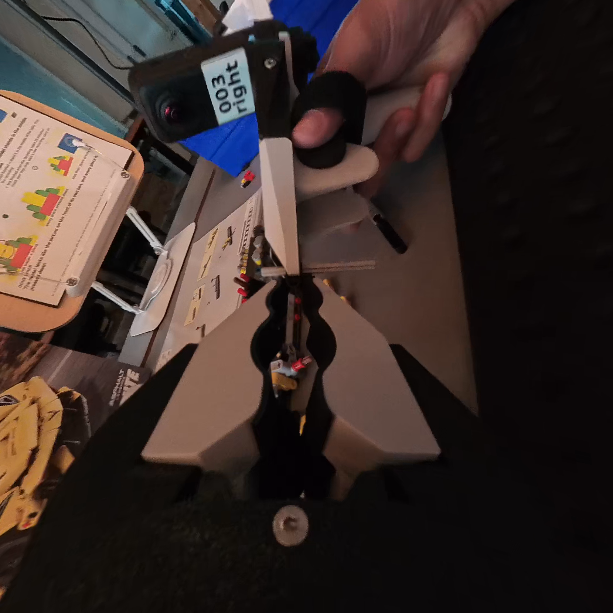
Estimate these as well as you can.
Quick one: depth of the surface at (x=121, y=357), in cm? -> Its depth is about 57.5 centimetres.
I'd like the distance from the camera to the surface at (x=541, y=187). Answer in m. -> Depth: 0.137 metres.
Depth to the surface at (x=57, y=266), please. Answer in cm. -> The camera is 40.4 centimetres from the surface at (x=57, y=266).
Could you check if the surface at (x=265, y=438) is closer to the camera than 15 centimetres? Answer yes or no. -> Yes.
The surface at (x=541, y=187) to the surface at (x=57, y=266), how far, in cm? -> Approximately 52.3 centimetres.
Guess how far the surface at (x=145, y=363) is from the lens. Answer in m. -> Depth: 0.467 metres.
